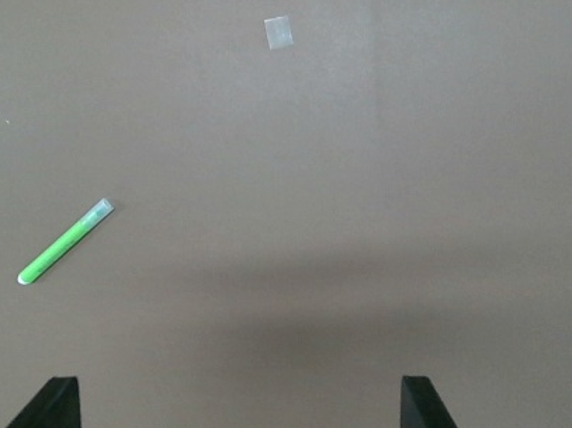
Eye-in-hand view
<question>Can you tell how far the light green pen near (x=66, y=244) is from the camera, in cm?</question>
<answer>Close to 57.9 cm.</answer>
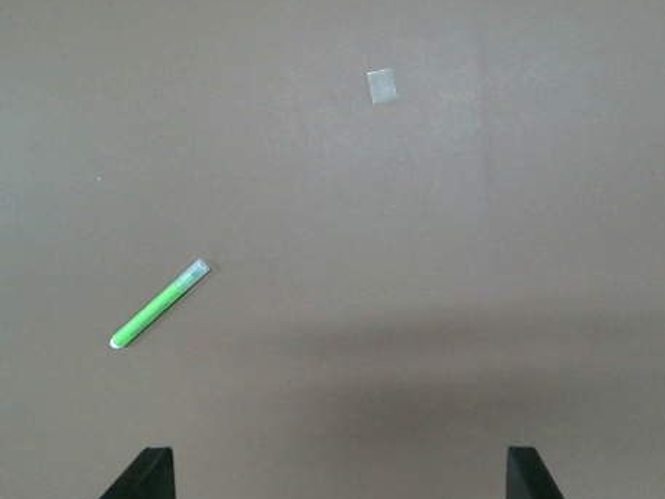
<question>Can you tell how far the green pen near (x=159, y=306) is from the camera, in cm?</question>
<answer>Close to 59.2 cm.</answer>
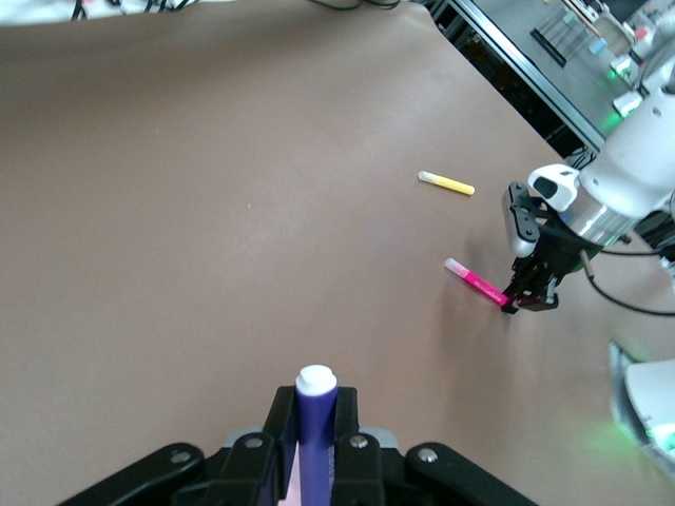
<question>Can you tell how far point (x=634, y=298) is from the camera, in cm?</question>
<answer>Close to 94.5 cm.</answer>
